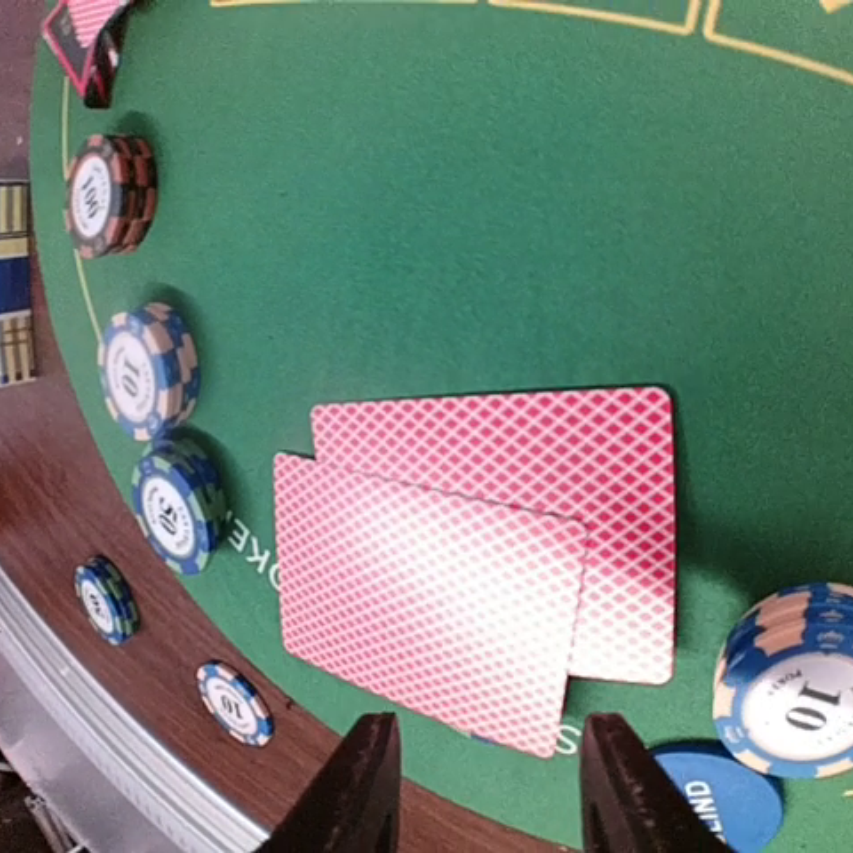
Question: If something is placed just left of the blue disc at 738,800 in the picture, is it on the side of the blue disc that faces the pink-backed card at 432,599? Return JSON.
Answer: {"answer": "yes"}

Question: Which side of the blue disc, left or right in the image, would need padding to protect it from a sideways knock against the pink-backed card at 432,599? Return JSON.
Answer: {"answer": "left"}

